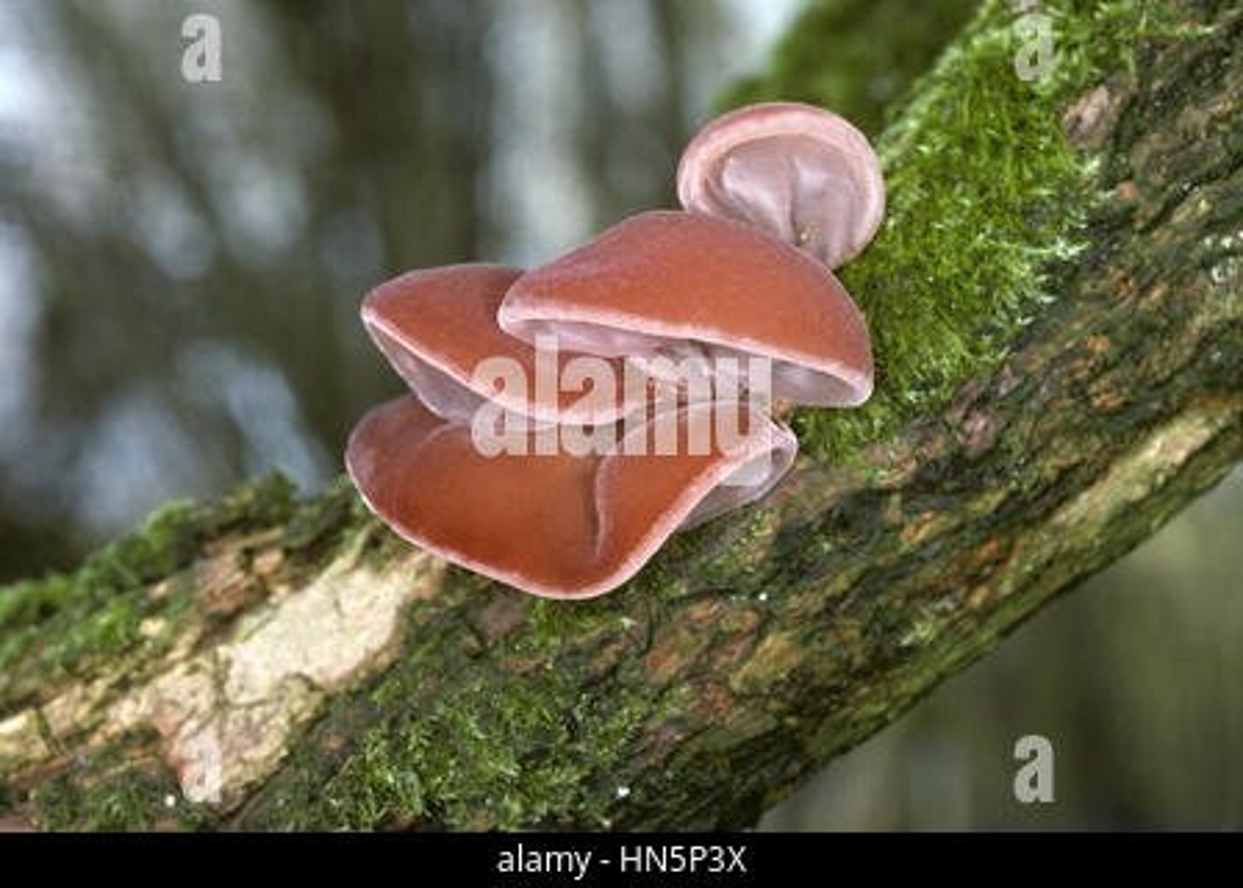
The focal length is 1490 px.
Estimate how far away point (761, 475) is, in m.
0.170
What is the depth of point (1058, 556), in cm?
18.7
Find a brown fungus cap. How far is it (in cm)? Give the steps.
Position in the image: (559, 492)
Opposite edges: (364, 498), (781, 475)
Size in the image = sqrt((781 - 364)^2 + (498 - 475)^2) = 418 px
Real size ≈ 4.8 cm
Distance from the camera = focal length * real size / size in the image = 1490 * 4.8 / 418 = 17.1 cm
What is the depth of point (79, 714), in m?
0.192
